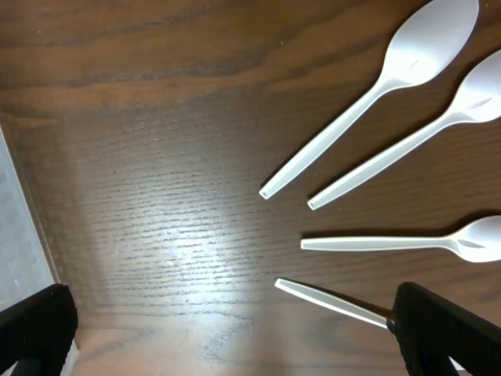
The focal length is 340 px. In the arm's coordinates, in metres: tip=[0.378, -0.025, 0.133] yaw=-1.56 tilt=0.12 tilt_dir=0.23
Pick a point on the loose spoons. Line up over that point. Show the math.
Loose spoons: pixel (372, 94)
Where the gripper would land: (234, 172)
Offset right in the picture ≈ 0.085 m
Offset up in the picture ≈ 0.053 m
Picture right, in the arm's axes = (cos(yaw), sin(yaw)) = (cos(-1.56), sin(-1.56)) = (0.011, -1.000)
Picture up, in the arm's axes = (-sin(yaw), cos(yaw)) = (1.000, 0.011)
Move = offset right · picture right + offset up · picture up = 0.085 · (0.011, -1.000) + 0.053 · (1.000, 0.011) = (0.054, -0.084) m
New position = tip + move = (0.378, -0.025) + (0.054, -0.084) = (0.432, -0.109) m
Distance to move = √(0.054² + (-0.084)²) = 0.100 m
Lined up already (within 0.02 m)? 0.100 ≥ 0.02, so no
